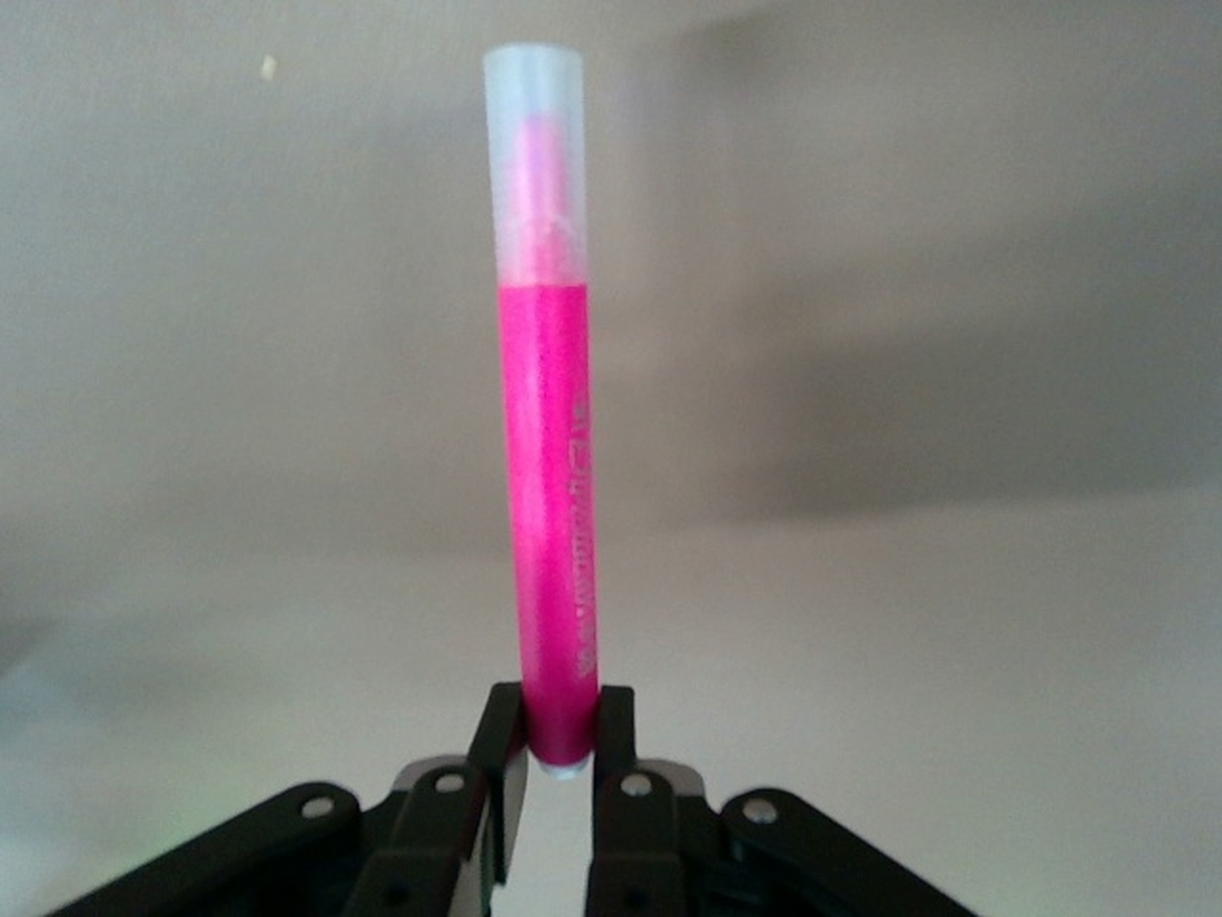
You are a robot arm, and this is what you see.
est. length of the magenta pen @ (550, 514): 13.2 cm
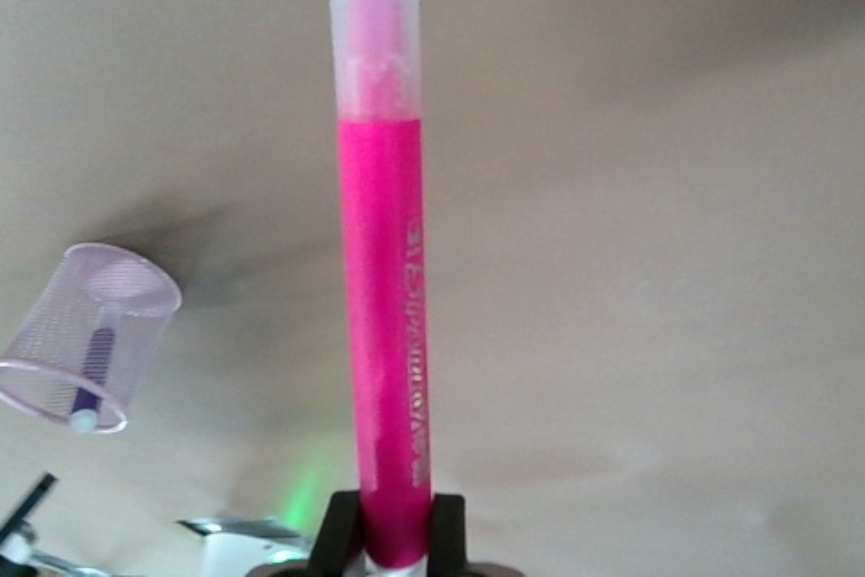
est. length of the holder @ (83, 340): 12.6 cm
